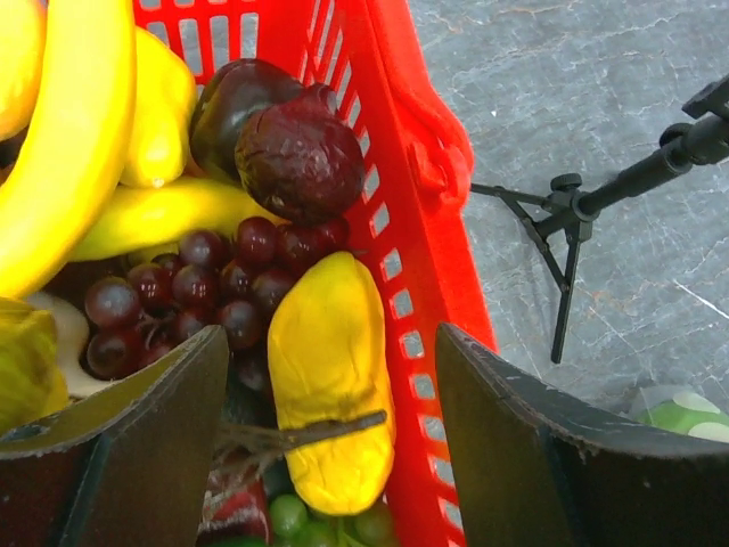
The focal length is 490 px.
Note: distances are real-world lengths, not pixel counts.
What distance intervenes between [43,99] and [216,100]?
0.07m

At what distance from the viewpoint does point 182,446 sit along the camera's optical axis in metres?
0.10

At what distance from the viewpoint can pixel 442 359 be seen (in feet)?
0.45

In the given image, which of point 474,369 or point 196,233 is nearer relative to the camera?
point 474,369

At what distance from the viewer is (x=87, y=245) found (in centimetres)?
20.3

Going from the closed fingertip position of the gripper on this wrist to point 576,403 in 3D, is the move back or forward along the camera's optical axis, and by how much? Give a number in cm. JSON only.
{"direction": "back", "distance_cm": 5.8}

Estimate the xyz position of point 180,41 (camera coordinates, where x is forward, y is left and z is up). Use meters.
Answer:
(0.243, 0.093, 0.117)

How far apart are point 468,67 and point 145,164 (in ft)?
1.13

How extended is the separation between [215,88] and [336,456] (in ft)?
0.55

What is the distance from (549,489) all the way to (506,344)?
348mm

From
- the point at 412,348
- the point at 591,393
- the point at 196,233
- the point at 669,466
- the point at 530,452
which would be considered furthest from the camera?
the point at 591,393

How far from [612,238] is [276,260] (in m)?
0.35

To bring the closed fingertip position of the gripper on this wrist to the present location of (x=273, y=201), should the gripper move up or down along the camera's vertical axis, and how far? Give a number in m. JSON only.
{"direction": "up", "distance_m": 0.046}

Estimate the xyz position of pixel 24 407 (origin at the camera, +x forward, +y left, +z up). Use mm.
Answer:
(122, 89, -35)

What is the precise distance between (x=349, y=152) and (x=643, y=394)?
366mm

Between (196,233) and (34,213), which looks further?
(196,233)

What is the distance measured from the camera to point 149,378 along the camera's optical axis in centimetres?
9.8

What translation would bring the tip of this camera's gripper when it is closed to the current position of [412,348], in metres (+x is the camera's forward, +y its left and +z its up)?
(0.044, -0.029, -0.010)

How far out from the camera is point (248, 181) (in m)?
0.18

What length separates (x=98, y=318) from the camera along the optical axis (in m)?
0.19

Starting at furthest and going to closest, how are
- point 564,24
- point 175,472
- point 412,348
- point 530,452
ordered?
point 564,24, point 412,348, point 175,472, point 530,452

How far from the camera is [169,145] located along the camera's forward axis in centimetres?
20.5

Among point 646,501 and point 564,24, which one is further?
point 564,24

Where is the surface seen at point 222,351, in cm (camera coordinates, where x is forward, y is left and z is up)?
(13.8, 4.0, -2.2)

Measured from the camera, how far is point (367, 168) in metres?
0.20

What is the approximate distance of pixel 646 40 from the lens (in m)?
0.50

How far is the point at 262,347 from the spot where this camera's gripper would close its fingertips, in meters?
0.07
